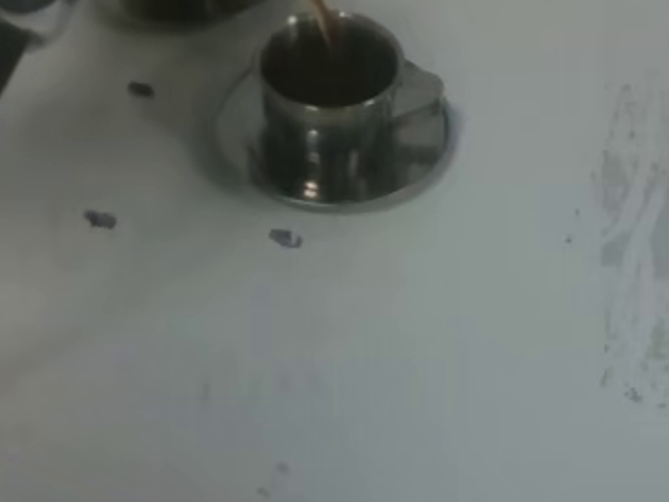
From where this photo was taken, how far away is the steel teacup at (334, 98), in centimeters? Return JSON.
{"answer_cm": 49.4}

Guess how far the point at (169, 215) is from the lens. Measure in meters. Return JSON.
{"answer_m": 0.487}

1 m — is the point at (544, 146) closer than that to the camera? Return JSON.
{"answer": true}

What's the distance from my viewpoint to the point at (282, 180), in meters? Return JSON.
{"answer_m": 0.489}

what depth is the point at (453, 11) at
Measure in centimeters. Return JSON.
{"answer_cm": 57.3}

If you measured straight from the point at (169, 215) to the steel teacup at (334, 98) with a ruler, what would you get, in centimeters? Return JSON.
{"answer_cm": 7.9}

